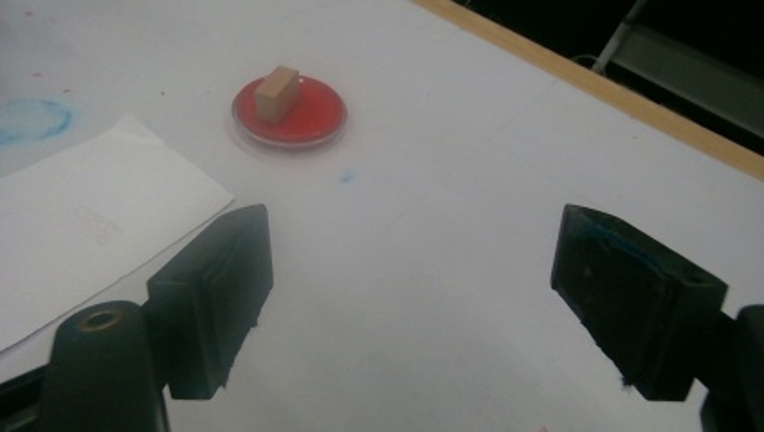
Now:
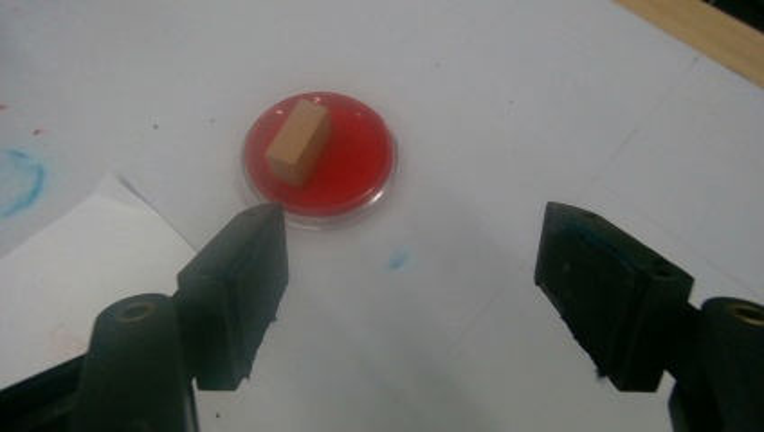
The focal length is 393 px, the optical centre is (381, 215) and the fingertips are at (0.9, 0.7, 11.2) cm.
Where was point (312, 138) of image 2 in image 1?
[287, 84]
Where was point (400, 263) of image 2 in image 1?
[350, 178]
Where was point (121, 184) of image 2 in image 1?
[136, 122]
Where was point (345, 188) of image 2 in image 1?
[309, 127]
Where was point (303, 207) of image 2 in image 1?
[278, 136]
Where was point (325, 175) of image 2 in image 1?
[295, 119]
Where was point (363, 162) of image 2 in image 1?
[322, 114]
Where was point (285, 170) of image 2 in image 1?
[268, 102]
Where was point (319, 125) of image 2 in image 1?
[293, 79]
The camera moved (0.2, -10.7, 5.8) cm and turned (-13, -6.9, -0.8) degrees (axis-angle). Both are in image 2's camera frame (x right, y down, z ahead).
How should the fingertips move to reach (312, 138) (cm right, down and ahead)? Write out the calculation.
Same point in image 1: (287, 84)
Lens distortion: small
Corrected for the turn = (287, 84) rotated by (13, 6.9, 0.8) degrees = (331, -22)
Disparity in y = -22 − 138 = -160 px
Pixels from centre = -22 − 215 = -237 px
Depth = (focal length × move down − pixels from centre × move ahead) ÷ disparity = (393 × (-10.7) − (-237) × 5.8) ÷ (-160) = (-4205.1 − (-1374.6)) ÷ (-160) = -2830.5 ÷ (-160) = 17.7 cm
Right of the camera = (x − centre x) × depth ÷ focal length = (312 − 381) × 17.7 ÷ 393 = -3.1 cm
Down from the camera = (y − centre y) × depth ÷ focal length = (138 − 215) × 17.7 ÷ 393 = -3.5 cm
Offset = (right, down, depth) − fingertips = (-3.1, -3.5, 17.7) − (0.9, 0.7, 11.2) = (-4.0, -4.2, 6.5) cm
Between the fingers? no
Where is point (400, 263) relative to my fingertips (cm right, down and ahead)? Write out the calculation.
Same point in image 1: (350, 178)
Lens distortion: small
Corrected for the turn = (350, 178) rotated by (13, 6.9, 0.8) degrees = (398, 84)
Disparity in y = 84 − 263 = -179 px
Pixels from centre = 84 − 215 = -131 px
Depth = (focal length × move down − pixels from centre × move ahead) ÷ disparity = (393 × (-10.7) − (-131) × 5.8) ÷ (-179) = (-4205.1 − (-759.8)) ÷ (-179) = -3445.3 ÷ (-179) = 19.2 cm
Right of the camera = (x − centre x) × depth ÷ focal length = (400 − 381) × 19.2 ÷ 393 = 0.9 cm
Down from the camera = (y − centre y) × depth ÷ focal length = (263 − 215) × 19.2 ÷ 393 = 2.3 cm
Offset = (right, down, depth) − fingertips = (0.9, 2.3, 19.2) − (0.9, 0.7, 11.2) = (0.0, 1.6, 8.0) cm
Between the fingers? no
